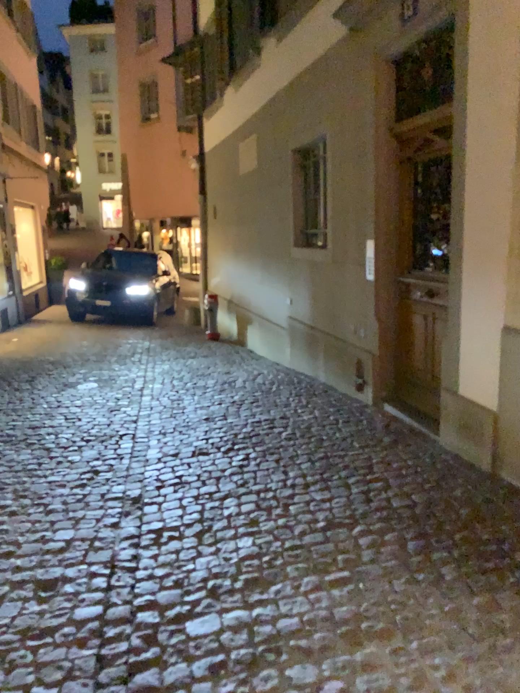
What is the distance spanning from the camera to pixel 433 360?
3.90m

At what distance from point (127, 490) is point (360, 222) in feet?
8.81

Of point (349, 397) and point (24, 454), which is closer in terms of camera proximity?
point (24, 454)

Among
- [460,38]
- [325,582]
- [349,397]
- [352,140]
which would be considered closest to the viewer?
[325,582]

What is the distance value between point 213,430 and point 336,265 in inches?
71.6

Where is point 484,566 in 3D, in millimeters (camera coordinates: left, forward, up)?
(-870, 2197, -874)

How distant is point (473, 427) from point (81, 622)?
2190 millimetres

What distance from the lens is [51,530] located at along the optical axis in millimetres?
2807

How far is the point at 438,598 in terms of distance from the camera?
2.04 m

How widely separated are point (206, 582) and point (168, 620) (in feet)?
0.84

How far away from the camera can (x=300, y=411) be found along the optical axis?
4.54 metres

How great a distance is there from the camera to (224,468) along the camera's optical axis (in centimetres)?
348

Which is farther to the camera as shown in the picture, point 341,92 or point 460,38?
point 341,92

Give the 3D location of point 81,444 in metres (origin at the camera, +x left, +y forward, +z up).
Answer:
(1.28, 4.11, -0.76)

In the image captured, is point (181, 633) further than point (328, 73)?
No

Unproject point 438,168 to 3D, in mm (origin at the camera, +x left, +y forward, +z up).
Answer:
(-1162, 3686, 1105)

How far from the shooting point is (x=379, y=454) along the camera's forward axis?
348 cm

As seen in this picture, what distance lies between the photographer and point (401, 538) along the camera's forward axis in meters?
2.45

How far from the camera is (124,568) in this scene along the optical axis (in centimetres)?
244

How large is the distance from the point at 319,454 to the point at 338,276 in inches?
75.6

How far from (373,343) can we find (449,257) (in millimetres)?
1340

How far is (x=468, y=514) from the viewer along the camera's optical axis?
2.61m

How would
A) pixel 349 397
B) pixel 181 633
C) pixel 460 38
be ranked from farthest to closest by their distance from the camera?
pixel 349 397 > pixel 460 38 > pixel 181 633
